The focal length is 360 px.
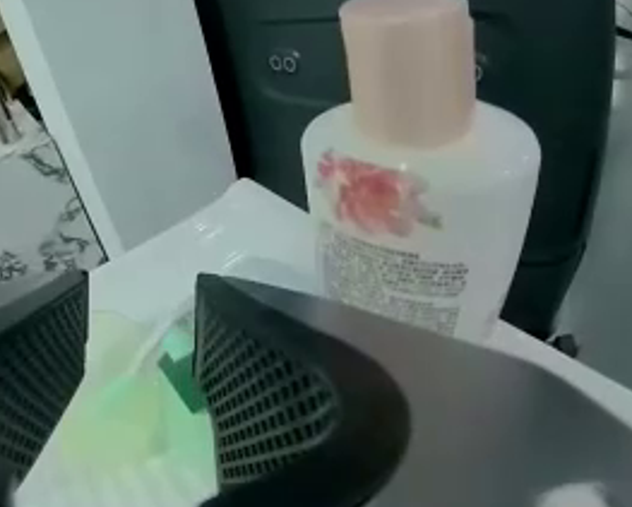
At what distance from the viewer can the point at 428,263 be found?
0.351ft

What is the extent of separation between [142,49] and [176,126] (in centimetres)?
12.9

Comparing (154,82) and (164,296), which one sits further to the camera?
(154,82)

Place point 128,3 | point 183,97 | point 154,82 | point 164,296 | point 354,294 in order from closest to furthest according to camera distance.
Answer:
1. point 354,294
2. point 164,296
3. point 128,3
4. point 154,82
5. point 183,97

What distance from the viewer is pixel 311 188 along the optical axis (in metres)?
0.12

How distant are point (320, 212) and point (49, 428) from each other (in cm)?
9.6

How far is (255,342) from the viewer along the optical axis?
0.09 meters

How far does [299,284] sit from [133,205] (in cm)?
33.4

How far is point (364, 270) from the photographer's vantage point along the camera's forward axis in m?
0.12

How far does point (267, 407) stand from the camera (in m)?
0.09

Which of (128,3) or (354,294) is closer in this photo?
(354,294)

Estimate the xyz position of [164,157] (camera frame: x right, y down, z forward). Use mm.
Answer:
(-212, -132, 490)

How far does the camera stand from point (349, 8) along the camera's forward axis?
7.9 centimetres

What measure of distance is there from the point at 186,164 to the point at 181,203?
6.5cm

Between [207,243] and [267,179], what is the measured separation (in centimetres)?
38.1

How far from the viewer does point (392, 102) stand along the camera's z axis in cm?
8.4

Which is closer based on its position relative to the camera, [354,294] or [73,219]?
[354,294]

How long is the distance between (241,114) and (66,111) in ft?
1.05

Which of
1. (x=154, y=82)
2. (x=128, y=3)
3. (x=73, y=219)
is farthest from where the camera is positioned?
(x=73, y=219)

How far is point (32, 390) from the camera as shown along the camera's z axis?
0.240ft

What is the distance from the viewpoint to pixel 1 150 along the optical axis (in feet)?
1.82

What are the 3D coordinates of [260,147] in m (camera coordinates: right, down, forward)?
(-0.088, -0.178, 0.627)

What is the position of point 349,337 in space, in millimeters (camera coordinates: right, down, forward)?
(8, 19, 93)
